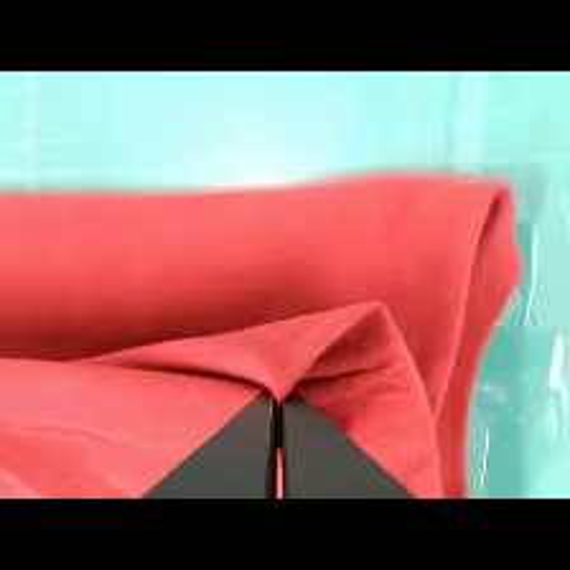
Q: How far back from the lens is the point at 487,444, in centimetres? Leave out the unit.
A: 27.6
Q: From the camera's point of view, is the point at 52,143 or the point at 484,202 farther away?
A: point at 52,143
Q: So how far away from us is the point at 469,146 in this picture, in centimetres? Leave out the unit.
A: 27.1
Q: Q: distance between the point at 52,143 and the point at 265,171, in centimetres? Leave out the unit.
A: 11.9
